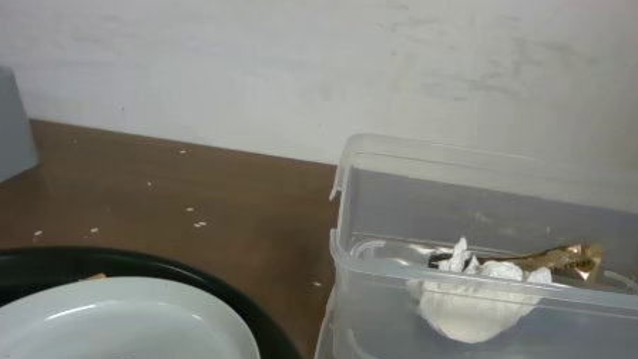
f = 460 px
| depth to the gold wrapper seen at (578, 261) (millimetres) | 435 |
